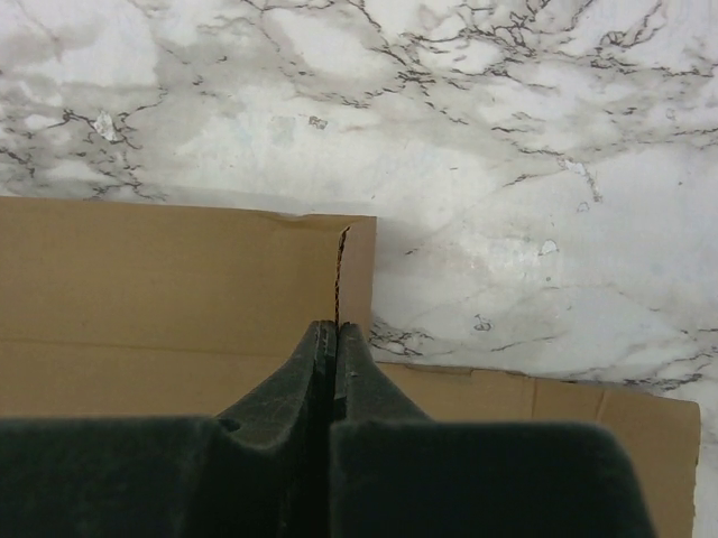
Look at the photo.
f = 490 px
The depth of the surface at 666,209 is 19.4 cm.
In the comparison between the surface at 218,500 and the surface at 228,67, the closer to the camera is the surface at 218,500.
In camera coordinates, the surface at 217,164 has a depth of 20.2 cm.
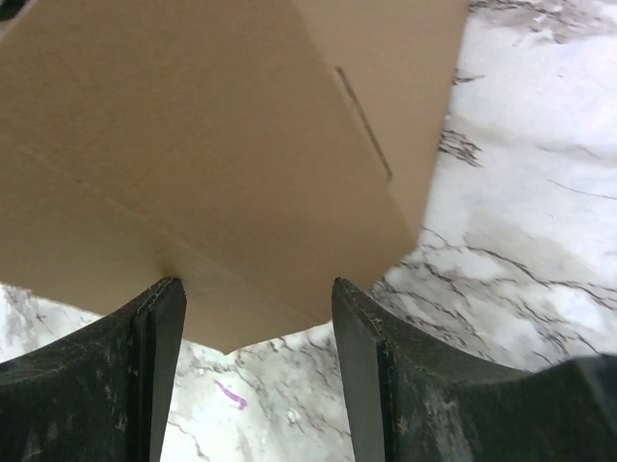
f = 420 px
The depth of the surface at 52,435 is 5.8 cm.
In the comparison between the surface at 54,45 and the surface at 588,76, the closer to the camera is the surface at 54,45.
In camera coordinates, the surface at 37,78 has a depth of 7.9 cm.
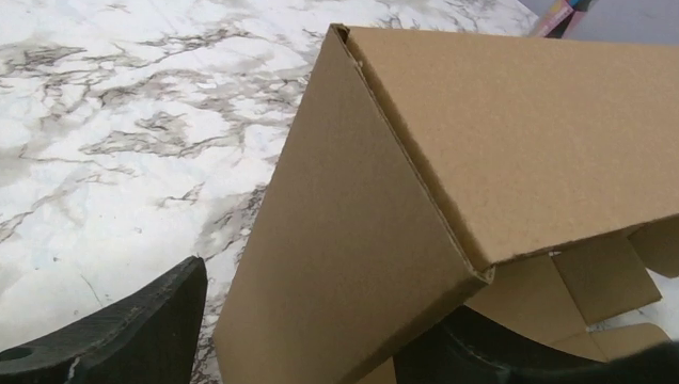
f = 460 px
The depth of the surface at 611,277 is 33.6 cm.
In the comparison between the surface at 294,260 and the surface at 226,176, the closer to the camera is the surface at 294,260.
In camera coordinates, the surface at 217,164 has a depth of 30.4 cm.
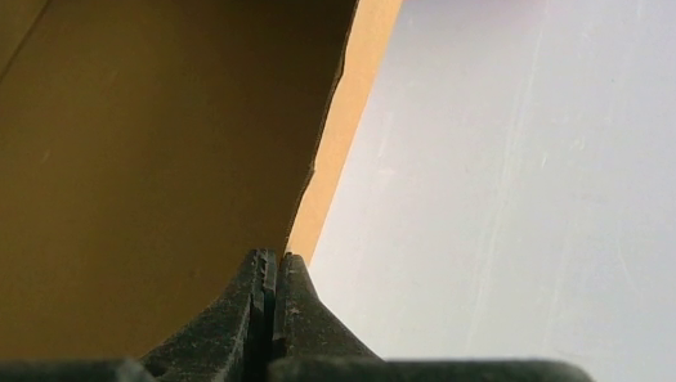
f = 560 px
The depth of the surface at 448,180 is 57.8 cm.
In the comparison between the surface at 222,194 and the surface at 301,351, the closer to the camera is the surface at 301,351.
In camera coordinates, the surface at 573,281 has a depth of 53.3 cm.
